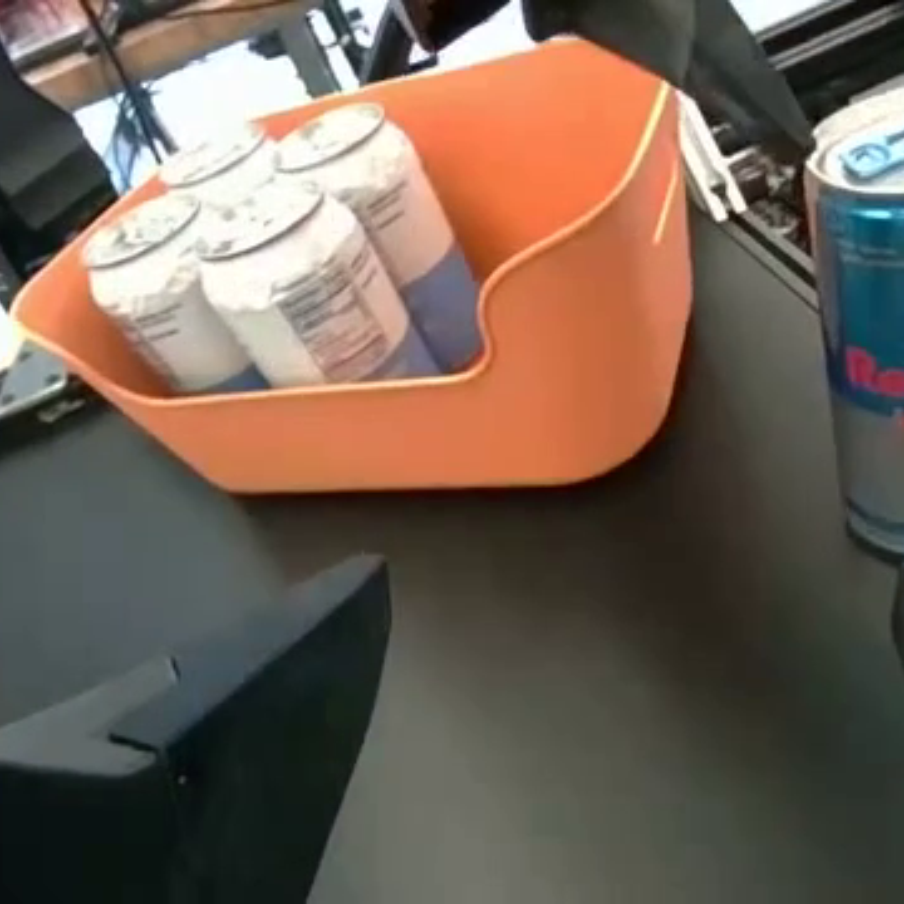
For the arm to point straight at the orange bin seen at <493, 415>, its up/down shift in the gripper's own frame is 3.2 cm down.
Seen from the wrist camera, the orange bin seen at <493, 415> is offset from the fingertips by 4.0 cm left.
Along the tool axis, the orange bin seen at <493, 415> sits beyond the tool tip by 19.1 cm.
